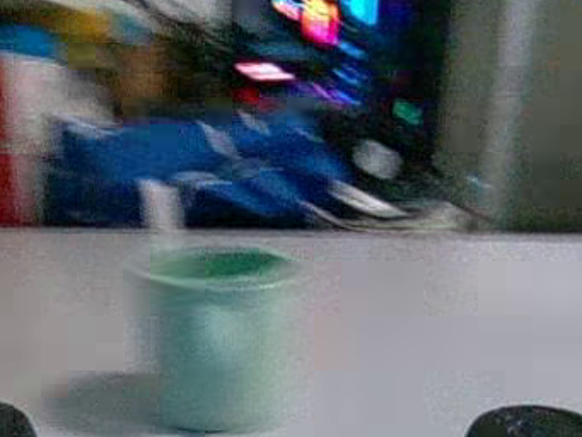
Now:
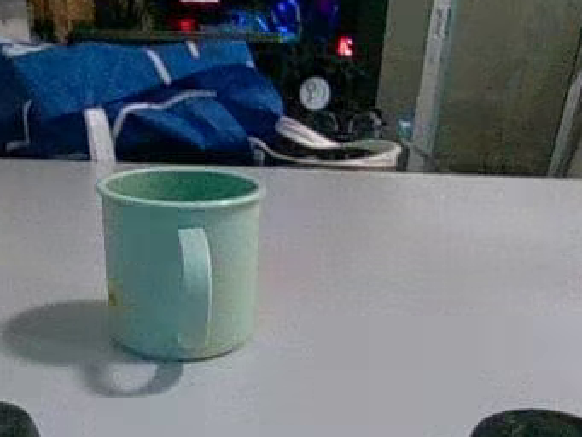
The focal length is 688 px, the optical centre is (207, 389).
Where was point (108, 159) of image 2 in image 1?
[168, 228]
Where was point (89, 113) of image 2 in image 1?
[151, 186]
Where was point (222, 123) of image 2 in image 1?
[278, 190]
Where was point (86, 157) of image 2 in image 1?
[147, 227]
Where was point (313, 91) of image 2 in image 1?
[370, 155]
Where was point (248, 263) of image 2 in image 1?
[280, 338]
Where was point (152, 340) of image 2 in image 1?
[188, 413]
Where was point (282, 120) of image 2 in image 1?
[339, 187]
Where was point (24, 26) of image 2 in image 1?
[97, 106]
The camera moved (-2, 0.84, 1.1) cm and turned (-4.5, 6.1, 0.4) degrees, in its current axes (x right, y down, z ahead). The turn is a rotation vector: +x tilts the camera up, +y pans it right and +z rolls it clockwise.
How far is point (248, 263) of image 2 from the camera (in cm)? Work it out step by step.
Match in image 1: (280, 338)
Lens distortion: small
With the camera's turn undone = (280, 338) rotated by (4.5, -6.1, -0.4) degrees = (206, 283)
Parallax in x = 206 - 248 = -42 px
Pixels from centre = 206 - 207 = -1 px
Depth = (focal length * move right - pixels from centre * move ahead) / parallax = (688 * (-2) - (-1) * 1.1) / (-42) = (-1376 - (-1.1)) / (-42) = -1374.9 / (-42) = 32.7 cm
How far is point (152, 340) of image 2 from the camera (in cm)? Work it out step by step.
Match in image 1: (188, 413)
Lens distortion: small
With the camera's turn undone = (188, 413) rotated by (4.5, -6.1, -0.4) degrees = (114, 359)
Parallax in x = 114 - 152 = -38 px
Pixels from centre = 114 - 207 = -93 px
Depth = (focal length * move right - pixels from centre * move ahead) / parallax = (688 * (-2) - (-93) * 1.1) / (-38) = (-1376 - (-102.3)) / (-38) = -1273.7 / (-38) = 33.5 cm
